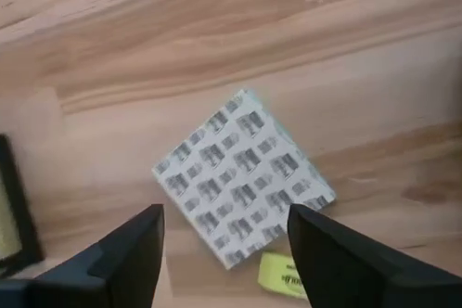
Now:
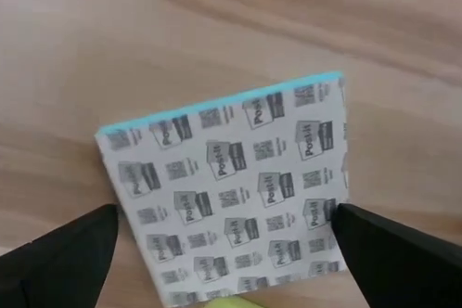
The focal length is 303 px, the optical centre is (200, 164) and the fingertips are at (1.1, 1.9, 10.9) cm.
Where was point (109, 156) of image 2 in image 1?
[159, 178]
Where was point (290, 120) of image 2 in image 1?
[232, 120]
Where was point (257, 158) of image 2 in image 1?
[227, 148]
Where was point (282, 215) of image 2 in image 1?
[261, 176]
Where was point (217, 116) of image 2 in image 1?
[197, 136]
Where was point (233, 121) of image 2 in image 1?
[205, 135]
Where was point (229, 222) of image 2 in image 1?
[233, 191]
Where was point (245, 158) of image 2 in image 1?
[221, 151]
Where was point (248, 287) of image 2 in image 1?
[271, 235]
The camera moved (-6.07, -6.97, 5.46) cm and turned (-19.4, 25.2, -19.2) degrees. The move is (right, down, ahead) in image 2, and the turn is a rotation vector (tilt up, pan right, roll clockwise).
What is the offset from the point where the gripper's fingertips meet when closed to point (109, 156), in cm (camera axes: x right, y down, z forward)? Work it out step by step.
Match in image 1: (159, 178)
Lens distortion: small
Without the rotation = (159, 178) rotated by (19.4, -25.2, 19.2) degrees = (15, 21)
Parallax in y = 21 − 156 = -135 px
Pixels from centre = 21 − 164 = -143 px
Depth = (focal length × move down − pixels from centre × move ahead) ÷ parallax = (303 × (-6.97) − (-143) × 5.46) ÷ (-135) = (-2111.91 − (-780.78)) ÷ (-135) = -1331.13 ÷ (-135) = 9.9 cm
Right of the camera = (x − centre x) × depth ÷ focal length = (109 − 200) × 9.9 ÷ 303 = -3.0 cm
Down from the camera = (y − centre y) × depth ÷ focal length = (156 − 164) × 9.9 ÷ 303 = -0.3 cm
From the fingertips = (right, down, depth) − fingertips = (-3.0, -0.3, 9.9) − (1.1, 1.9, 10.9) = (-4.1, -2.2, -1.0) cm
Between the fingers? no
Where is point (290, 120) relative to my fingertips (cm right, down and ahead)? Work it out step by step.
Match in image 1: (232, 120)
Lens distortion: small
Without the rotation = (232, 120) rotated by (19.4, -25.2, 19.2) degrees = (127, -8)
Parallax in x = 127 − 290 = -163 px
Pixels from centre = 127 − 200 = -73 px
Depth = (focal length × move right − pixels from centre × move ahead) ÷ parallax = (303 × (-6.07) − (-73) × 5.46) ÷ (-163) = (-1839.21 − (-398.58)) ÷ (-163) = -1440.63 ÷ (-163) = 8.8 cm
Right of the camera = (x − centre x) × depth ÷ focal length = (290 − 200) × 8.8 ÷ 303 = 2.6 cm
Down from the camera = (y − centre y) × depth ÷ focal length = (120 − 164) × 8.8 ÷ 303 = -1.3 cm
From the fingertips = (right, down, depth) − fingertips = (2.6, -1.3, 8.8) − (1.1, 1.9, 10.9) = (1.5, -3.2, -2.1) cm
Between the fingers? no
